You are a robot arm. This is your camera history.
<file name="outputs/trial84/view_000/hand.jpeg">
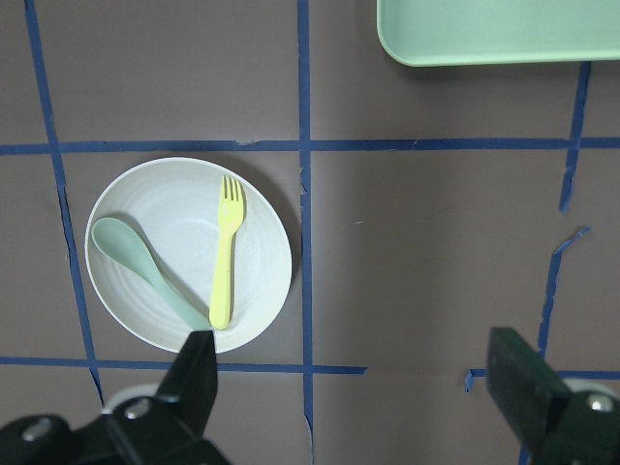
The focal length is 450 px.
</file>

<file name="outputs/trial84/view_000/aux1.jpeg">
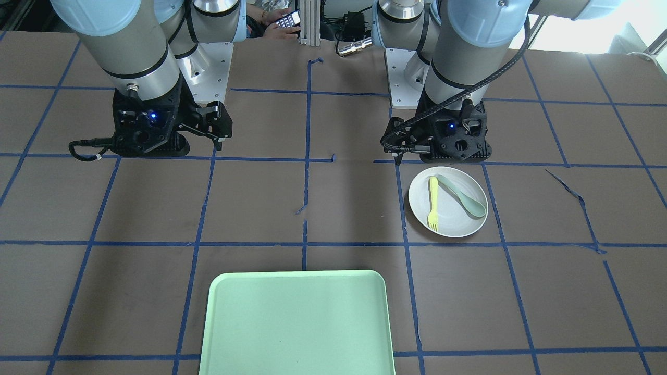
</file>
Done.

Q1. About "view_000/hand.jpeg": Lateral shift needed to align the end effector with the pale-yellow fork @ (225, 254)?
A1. left: 10.7 centimetres

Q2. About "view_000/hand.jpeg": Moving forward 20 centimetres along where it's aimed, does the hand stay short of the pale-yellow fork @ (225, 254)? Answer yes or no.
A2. yes

